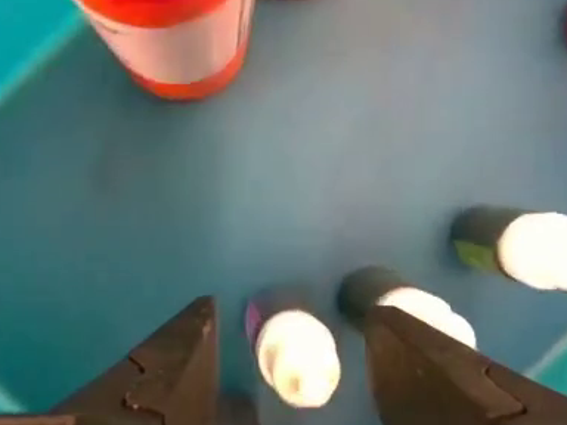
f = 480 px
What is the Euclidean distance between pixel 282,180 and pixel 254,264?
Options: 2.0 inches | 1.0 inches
1.0 inches
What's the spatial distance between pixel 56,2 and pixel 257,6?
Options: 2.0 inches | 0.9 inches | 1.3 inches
2.0 inches
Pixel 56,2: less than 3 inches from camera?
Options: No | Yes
No
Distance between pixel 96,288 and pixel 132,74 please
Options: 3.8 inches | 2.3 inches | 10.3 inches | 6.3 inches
2.3 inches
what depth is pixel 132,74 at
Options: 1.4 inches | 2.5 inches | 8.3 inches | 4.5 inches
4.5 inches
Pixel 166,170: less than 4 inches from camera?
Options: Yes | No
No
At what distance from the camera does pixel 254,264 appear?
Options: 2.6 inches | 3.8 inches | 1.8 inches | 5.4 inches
5.4 inches
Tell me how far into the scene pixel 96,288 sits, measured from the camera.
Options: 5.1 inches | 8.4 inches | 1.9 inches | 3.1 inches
5.1 inches
